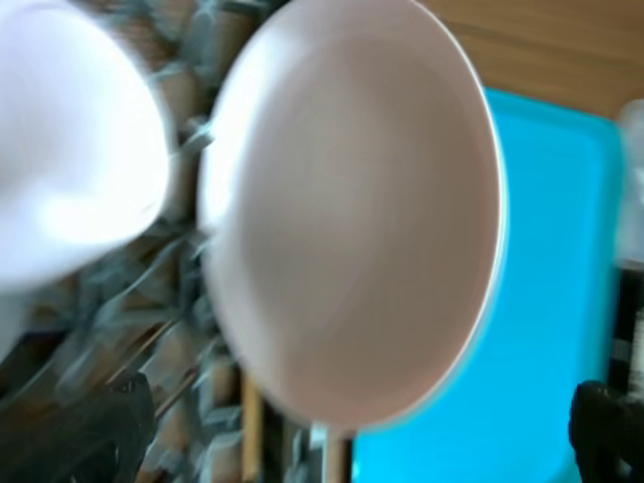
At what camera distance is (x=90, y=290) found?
26.1cm

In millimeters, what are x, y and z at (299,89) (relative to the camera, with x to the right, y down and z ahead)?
(-12, -87, 252)

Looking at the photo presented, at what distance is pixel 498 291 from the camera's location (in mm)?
398

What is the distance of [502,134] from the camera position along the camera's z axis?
0.378 meters

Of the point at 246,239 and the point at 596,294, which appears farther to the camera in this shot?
the point at 596,294

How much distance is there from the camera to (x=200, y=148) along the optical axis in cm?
27.7

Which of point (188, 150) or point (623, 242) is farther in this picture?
point (623, 242)

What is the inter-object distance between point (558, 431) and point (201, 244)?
0.435m

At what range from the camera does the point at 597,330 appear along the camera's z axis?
1.482ft

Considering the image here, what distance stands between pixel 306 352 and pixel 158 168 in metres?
0.125

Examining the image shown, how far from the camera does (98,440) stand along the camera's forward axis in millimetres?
80

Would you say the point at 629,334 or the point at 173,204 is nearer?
the point at 173,204

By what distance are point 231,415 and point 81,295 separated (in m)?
0.122

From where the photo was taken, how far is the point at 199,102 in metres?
0.279

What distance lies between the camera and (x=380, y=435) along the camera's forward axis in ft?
1.196

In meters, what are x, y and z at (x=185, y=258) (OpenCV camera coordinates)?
(-0.083, 0.010, 0.279)

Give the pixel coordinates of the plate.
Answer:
(350, 216)

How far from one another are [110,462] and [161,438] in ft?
0.777
